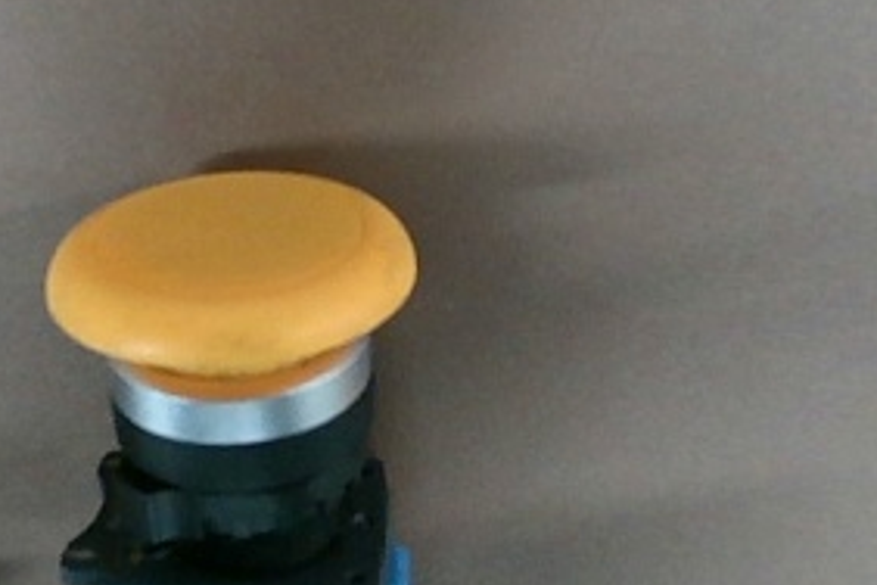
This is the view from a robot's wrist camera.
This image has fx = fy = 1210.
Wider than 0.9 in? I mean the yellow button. Yes
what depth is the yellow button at Roughly 5.0 in
